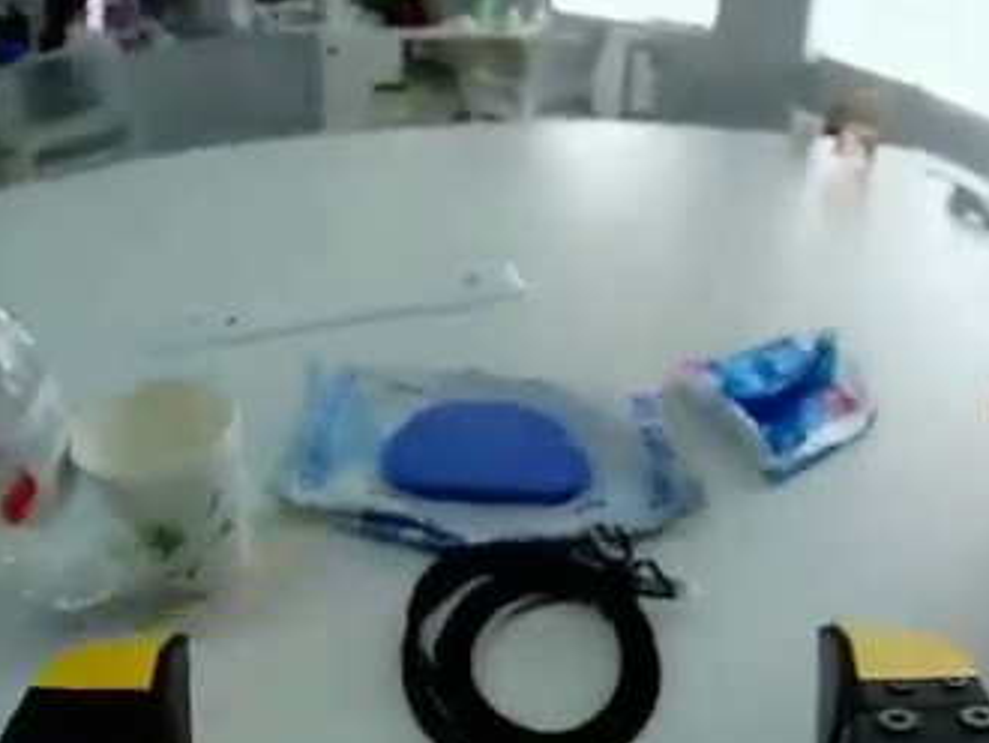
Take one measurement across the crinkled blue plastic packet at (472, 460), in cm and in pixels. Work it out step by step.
True span ≈ 20.9 cm
Edges: (287, 450), (691, 473)
Apparent span = √((691 - 287)² + (473 - 450)²) = 405 px
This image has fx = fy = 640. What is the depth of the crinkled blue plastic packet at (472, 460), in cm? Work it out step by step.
Distance from the camera = focal length × true span / apparent span = 640 × 20.9 / 405 = 33.0 cm
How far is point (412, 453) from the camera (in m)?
0.329
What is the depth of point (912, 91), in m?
1.811
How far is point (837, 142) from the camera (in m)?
1.024
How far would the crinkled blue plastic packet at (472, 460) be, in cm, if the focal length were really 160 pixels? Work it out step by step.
Distance from the camera = focal length × true span / apparent span = 160 × 20.9 / 405 = 8.3 cm
